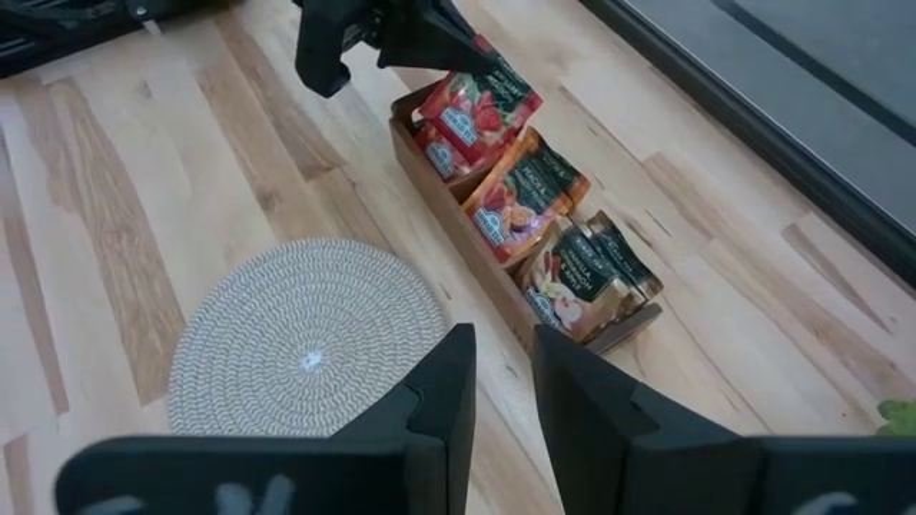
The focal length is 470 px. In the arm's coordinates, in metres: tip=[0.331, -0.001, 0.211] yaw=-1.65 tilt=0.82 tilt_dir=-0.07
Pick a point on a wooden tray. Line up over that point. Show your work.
Wooden tray: pixel (444, 198)
Going straight down, the gripper lands at: (478, 437)
Gap right in the image ≈ -0.024 m
Gap up in the image ≈ 0.164 m
Image right, in the arm's axes = (cos(yaw), sin(yaw)) = (cos(-1.65), sin(-1.65)) = (-0.079, -0.997)
Image up, in the arm's axes = (-sin(yaw), cos(yaw)) = (0.997, -0.079)
Move = gap right × image right + gap up × image up = -0.024 × (-0.079, -0.997) + 0.164 × (0.997, -0.079) = (0.165, 0.011) m
Goal = tip + move = (0.331, -0.001) + (0.165, 0.011) = (0.496, 0.010) m
Length of the move = √(0.165² + 0.011²) = 0.165 m
Lined up before moving (within 0.02 m)? 0.165 ≥ 0.02, so no
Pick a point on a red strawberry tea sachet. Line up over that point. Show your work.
Red strawberry tea sachet: pixel (478, 108)
Going straight down, the gripper lands at: (478, 437)
Gap right in the image ≈ 0.001 m
Gap up in the image ≈ 0.225 m
Image right, in the arm's axes = (cos(yaw), sin(yaw)) = (cos(-1.65), sin(-1.65)) = (-0.079, -0.997)
Image up, in the arm's axes = (-sin(yaw), cos(yaw)) = (0.997, -0.079)
Move = gap right × image right + gap up × image up = 0.001 × (-0.079, -0.997) + 0.225 × (0.997, -0.079) = (0.224, -0.019) m
Goal = tip + move = (0.331, -0.001) + (0.224, -0.019) = (0.555, -0.020) m
Length of the move = √(0.224² + (-0.019)²) = 0.225 m
Lined up before moving (within 0.02 m)? 0.225 ≥ 0.02, so no
